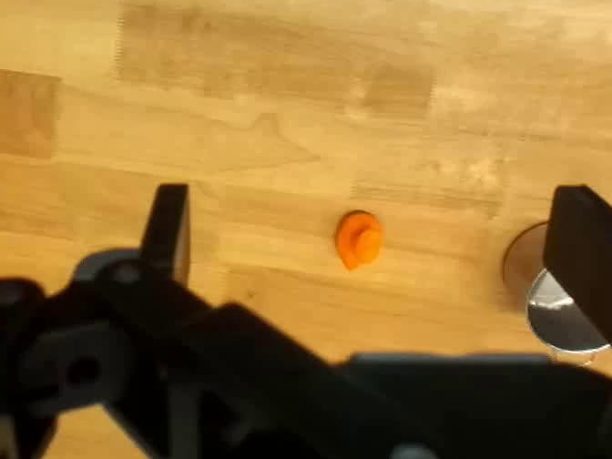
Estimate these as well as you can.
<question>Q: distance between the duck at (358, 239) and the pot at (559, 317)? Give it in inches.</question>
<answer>7.8 in</answer>
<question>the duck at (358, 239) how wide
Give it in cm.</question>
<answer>4.4 cm</answer>
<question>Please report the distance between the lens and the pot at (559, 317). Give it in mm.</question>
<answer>604 mm</answer>
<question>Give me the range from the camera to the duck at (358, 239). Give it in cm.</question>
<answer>58.8 cm</answer>
